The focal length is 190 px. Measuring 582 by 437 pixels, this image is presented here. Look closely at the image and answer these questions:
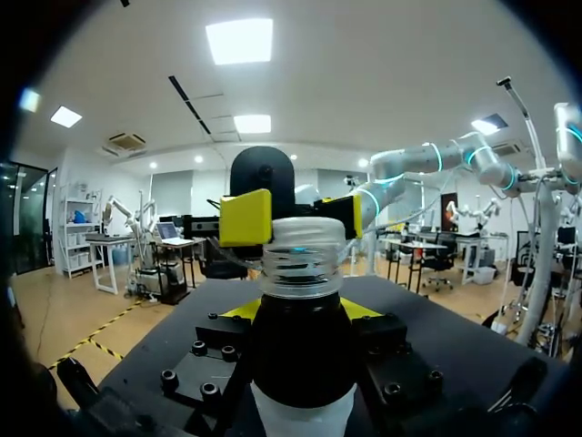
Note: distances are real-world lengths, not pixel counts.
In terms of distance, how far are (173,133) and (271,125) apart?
1463mm

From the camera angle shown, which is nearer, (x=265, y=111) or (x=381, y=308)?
(x=381, y=308)

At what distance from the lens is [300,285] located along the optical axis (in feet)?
0.263

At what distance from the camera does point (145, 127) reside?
1.804 m

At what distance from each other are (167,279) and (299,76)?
248.0cm

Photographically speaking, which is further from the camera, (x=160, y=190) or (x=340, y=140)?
(x=160, y=190)

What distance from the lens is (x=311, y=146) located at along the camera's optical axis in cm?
294.2

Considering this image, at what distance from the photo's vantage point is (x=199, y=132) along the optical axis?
2.291 metres

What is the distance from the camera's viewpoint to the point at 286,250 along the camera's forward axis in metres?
0.082

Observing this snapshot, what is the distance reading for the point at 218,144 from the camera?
2.686m

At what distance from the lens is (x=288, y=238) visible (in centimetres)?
8.2

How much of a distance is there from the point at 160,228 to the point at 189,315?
1.682m

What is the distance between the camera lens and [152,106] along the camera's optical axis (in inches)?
56.12

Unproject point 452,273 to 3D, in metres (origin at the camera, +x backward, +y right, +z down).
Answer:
(-3.283, 3.643, 1.170)

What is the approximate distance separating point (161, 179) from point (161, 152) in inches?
42.12

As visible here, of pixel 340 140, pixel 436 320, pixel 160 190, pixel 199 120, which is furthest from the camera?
pixel 160 190

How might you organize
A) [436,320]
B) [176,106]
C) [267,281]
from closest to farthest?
[267,281] → [436,320] → [176,106]

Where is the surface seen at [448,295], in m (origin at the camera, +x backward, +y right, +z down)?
(-2.279, 2.529, 1.194)

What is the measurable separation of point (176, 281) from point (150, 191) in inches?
108.79

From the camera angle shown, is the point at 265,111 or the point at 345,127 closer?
the point at 265,111

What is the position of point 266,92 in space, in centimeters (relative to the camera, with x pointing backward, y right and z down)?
(-164.0, -29.9, -134.8)

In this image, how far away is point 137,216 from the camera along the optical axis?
196.4 centimetres

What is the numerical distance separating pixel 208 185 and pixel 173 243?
7.660 feet
